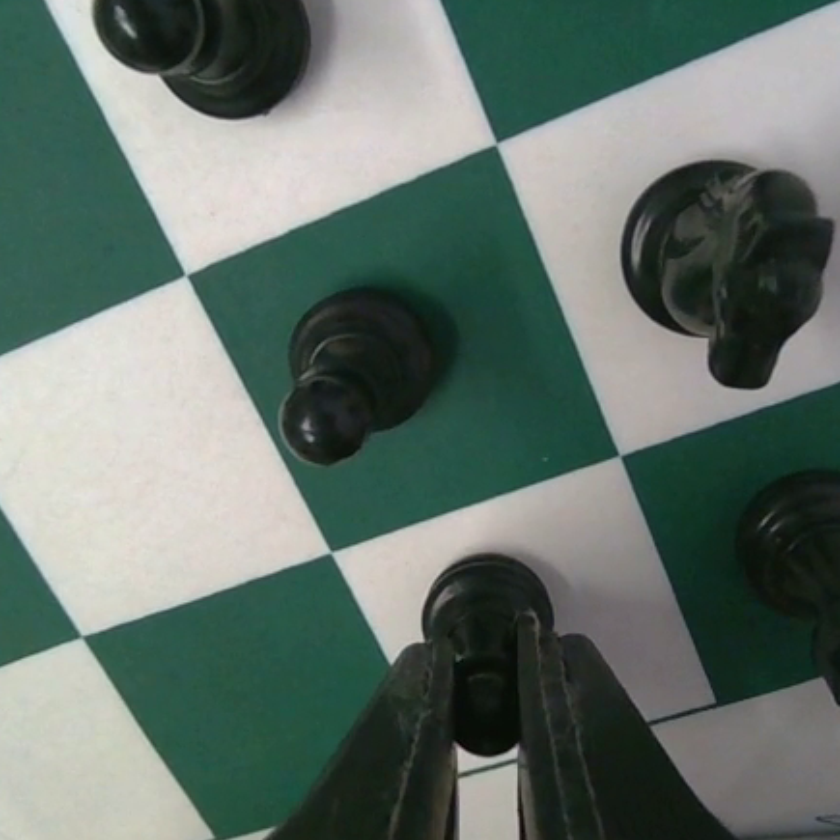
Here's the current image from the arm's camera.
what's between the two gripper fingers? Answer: a chess piece
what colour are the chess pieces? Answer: black
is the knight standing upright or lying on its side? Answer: standing upright
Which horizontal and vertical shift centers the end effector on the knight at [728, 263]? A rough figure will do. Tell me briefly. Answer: Adjust 1 in right and 2 in up.
